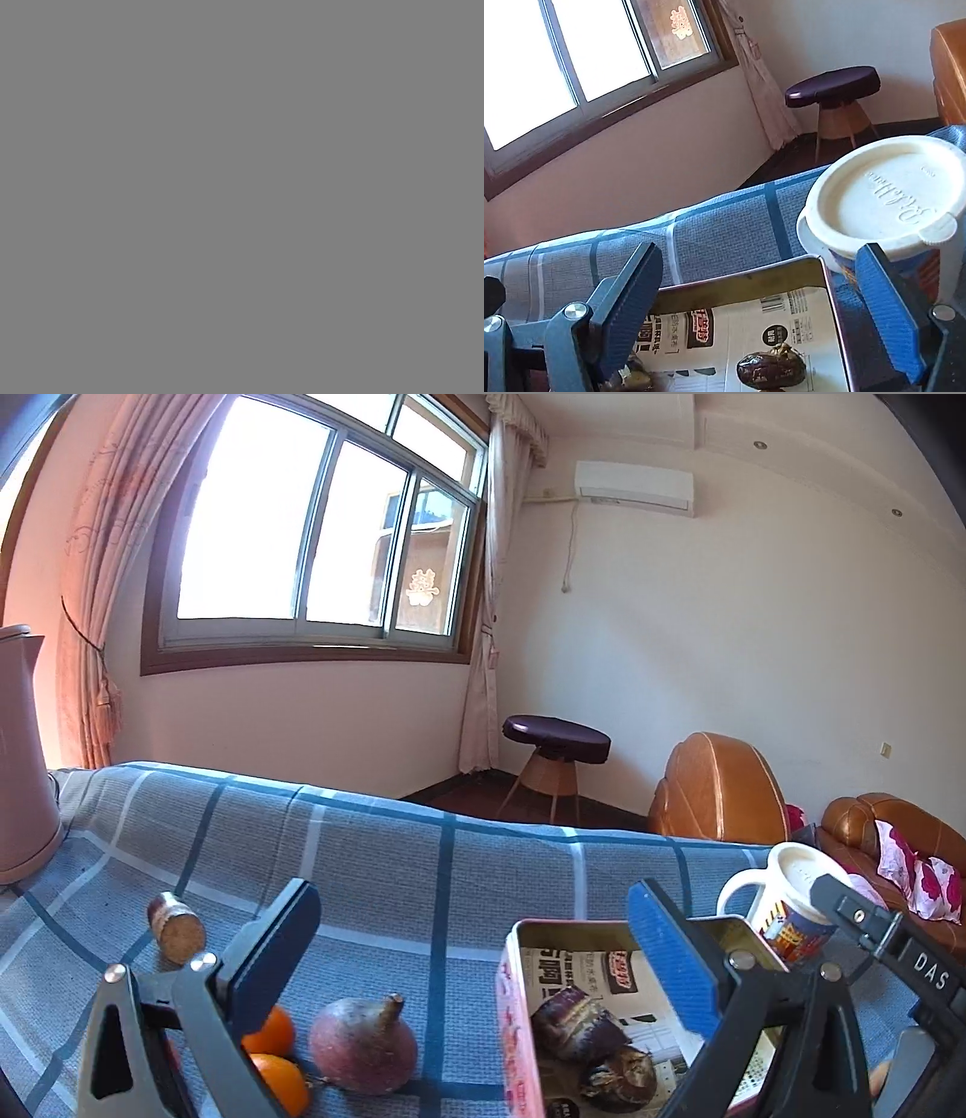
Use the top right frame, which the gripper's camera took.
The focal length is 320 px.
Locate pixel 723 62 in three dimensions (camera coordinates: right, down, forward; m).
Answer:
(-0.025, -0.931, 2.084)

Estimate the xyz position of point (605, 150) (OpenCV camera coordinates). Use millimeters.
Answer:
(-576, -205, 1435)

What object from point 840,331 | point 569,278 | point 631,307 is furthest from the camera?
point 569,278

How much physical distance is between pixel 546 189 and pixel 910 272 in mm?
1384

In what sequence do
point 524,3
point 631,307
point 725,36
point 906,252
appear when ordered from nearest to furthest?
point 631,307, point 906,252, point 524,3, point 725,36

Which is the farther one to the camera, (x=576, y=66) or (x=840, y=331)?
(x=576, y=66)

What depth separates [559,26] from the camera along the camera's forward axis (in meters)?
1.248

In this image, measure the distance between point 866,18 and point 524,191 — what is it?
7.346ft

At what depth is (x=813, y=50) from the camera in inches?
82.65

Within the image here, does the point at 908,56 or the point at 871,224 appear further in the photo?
the point at 908,56

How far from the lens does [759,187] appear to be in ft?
1.008

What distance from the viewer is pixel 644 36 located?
164.0cm

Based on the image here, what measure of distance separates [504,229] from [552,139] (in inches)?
17.63

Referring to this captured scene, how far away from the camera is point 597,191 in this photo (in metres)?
1.410

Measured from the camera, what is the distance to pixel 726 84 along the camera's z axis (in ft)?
6.806

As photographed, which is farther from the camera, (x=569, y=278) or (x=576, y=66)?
(x=576, y=66)

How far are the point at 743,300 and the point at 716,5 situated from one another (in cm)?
222.8

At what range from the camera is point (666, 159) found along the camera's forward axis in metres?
1.718

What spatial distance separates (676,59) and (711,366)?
1.990m

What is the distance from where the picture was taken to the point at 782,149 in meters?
2.396

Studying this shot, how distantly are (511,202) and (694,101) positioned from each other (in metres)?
1.204

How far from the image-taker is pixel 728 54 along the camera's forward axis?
2.106m

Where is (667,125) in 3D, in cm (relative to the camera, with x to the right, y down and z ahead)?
(-32.2, -38.7, 171.8)
